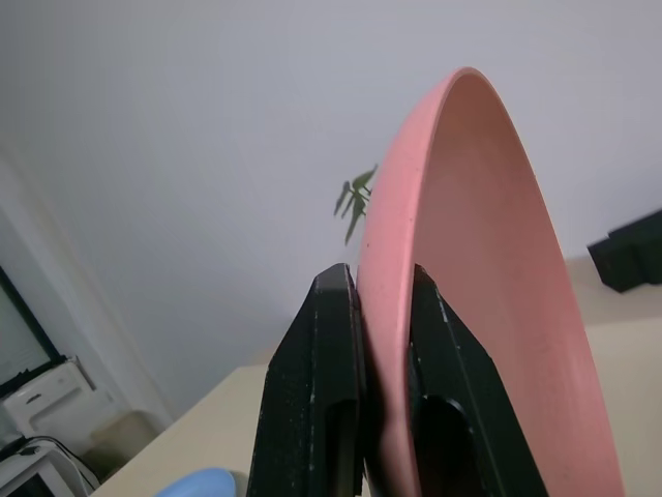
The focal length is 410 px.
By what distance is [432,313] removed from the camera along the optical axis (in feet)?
0.222

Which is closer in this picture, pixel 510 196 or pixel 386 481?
pixel 386 481

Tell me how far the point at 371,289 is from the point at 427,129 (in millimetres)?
34

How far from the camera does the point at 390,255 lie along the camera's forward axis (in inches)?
2.81

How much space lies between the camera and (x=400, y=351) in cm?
6.4

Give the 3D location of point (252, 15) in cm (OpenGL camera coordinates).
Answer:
(-14.1, 45.2, -78.2)

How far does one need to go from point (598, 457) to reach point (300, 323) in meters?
0.195

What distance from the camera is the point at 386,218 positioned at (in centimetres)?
7.6

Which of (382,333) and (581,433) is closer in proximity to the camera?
(382,333)

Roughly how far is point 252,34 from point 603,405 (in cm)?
82.6

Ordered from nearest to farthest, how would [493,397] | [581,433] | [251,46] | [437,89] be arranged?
[493,397] → [437,89] → [581,433] → [251,46]

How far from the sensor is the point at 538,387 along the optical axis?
188 millimetres

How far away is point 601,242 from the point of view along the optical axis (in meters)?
0.514

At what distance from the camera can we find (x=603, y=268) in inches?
20.19

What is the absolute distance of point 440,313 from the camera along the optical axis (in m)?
0.068

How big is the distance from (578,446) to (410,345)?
0.568ft

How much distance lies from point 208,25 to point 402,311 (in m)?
0.926

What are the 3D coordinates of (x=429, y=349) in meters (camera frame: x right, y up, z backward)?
(0.016, -0.015, -0.063)

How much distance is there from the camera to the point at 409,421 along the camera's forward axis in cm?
6.1

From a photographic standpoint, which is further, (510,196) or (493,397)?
(510,196)

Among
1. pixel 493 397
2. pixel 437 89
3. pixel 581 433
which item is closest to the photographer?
pixel 493 397

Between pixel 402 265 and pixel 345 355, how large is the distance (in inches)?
0.72

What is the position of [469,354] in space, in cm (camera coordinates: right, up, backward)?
(2.2, -1.6, -6.3)
